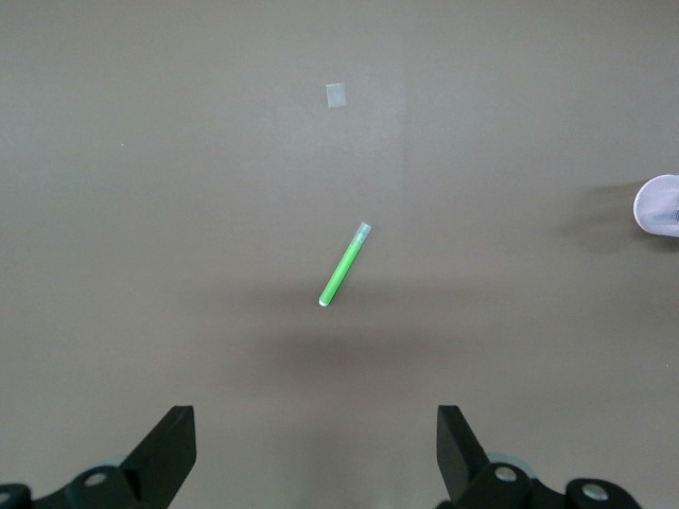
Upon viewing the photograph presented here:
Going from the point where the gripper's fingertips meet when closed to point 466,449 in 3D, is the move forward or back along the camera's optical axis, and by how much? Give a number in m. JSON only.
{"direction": "back", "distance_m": 0.047}

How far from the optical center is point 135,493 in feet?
0.36

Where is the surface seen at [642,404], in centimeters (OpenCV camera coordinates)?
(45.1, 21.9, 61.4)

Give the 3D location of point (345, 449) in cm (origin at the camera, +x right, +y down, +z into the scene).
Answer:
(0.4, 29.8, 64.3)

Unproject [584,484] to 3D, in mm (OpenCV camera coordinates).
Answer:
(58, 55, 99)

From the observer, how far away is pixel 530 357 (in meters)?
0.60

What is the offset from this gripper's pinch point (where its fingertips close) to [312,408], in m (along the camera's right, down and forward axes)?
(-0.036, 0.168, 0.467)

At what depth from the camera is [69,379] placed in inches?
24.99

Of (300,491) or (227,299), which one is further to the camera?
(300,491)

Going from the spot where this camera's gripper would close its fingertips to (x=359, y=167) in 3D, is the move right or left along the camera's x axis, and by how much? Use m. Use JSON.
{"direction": "right", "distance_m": 0.033}

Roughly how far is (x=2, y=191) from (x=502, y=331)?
2.450 feet

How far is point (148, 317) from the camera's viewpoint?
0.61 m

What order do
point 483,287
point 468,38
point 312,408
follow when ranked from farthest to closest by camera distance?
point 312,408, point 483,287, point 468,38

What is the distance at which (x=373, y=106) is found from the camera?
0.55 meters

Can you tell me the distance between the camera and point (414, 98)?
1.777 ft

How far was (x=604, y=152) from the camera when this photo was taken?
548mm

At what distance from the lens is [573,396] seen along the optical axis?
615mm

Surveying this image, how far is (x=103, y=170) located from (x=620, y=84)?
70.6 centimetres

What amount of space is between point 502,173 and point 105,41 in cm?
55.9

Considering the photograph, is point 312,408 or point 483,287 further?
point 312,408

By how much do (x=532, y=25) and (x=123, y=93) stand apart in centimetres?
54.5

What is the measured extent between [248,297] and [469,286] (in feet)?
1.05

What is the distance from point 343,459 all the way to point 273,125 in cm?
51.5

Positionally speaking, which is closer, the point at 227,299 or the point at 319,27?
the point at 319,27

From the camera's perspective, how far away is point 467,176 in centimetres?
55.9

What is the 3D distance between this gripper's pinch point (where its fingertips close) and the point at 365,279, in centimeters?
43.0

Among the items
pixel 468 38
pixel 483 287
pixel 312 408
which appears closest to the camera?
pixel 468 38
